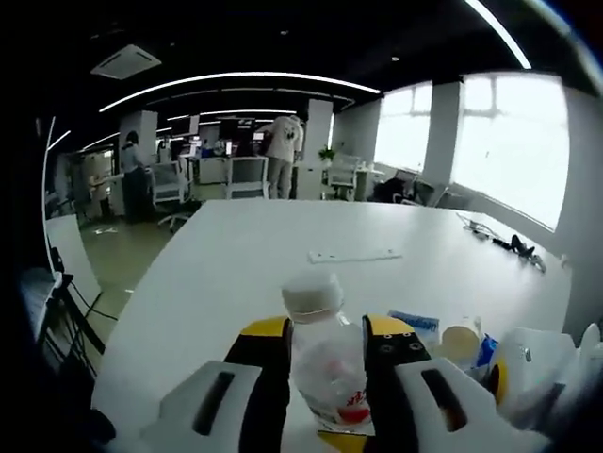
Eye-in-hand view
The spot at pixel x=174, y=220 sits 2.2 m from the camera.
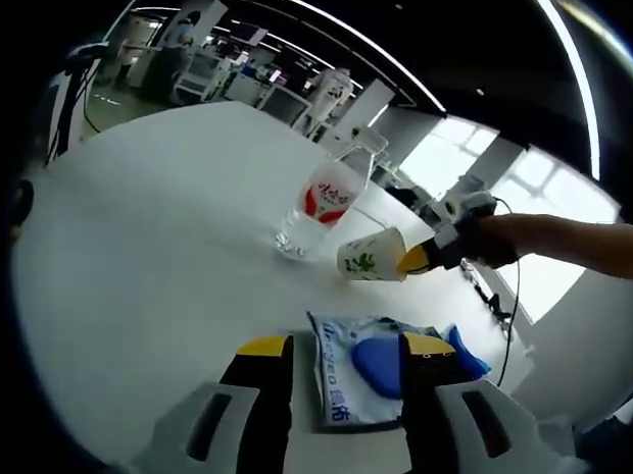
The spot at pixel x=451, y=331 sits 0.3 m from the camera.
